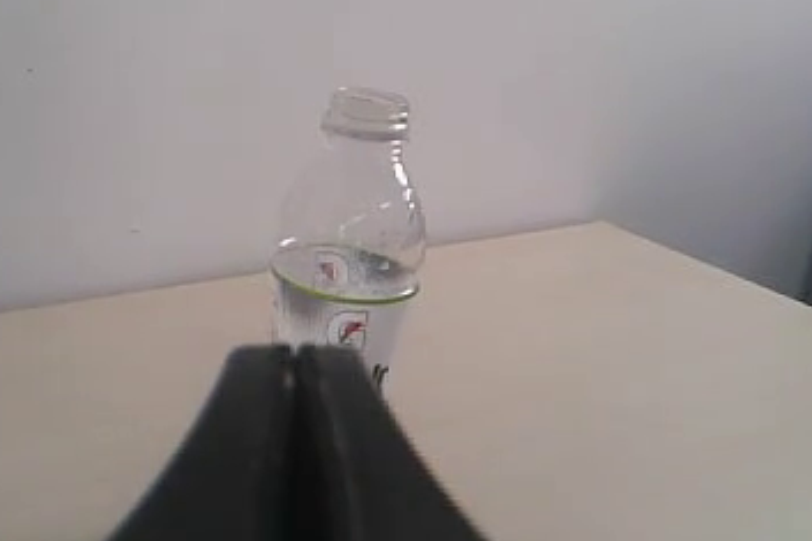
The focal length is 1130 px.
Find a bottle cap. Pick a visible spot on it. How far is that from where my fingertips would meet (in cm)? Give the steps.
Where the fingertips would meet: pixel (307, 430), depth ≈ 12.0 cm
Bottle cap: pixel (359, 111), depth ≈ 50.2 cm
Ahead = object depth − fingertip depth = 50.2 − 12.0 = 38.2 cm
Right of the fingertips ≈ 2.9 cm
Down from the fingertips ≈ -3.9 cm
Total distance = √(ahead² + right² + down²) = √(38.2² + 2.9² + (-3.9)²) = 38.5 cm
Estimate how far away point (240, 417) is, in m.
0.098
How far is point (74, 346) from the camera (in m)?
0.712
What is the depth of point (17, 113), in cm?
70.9
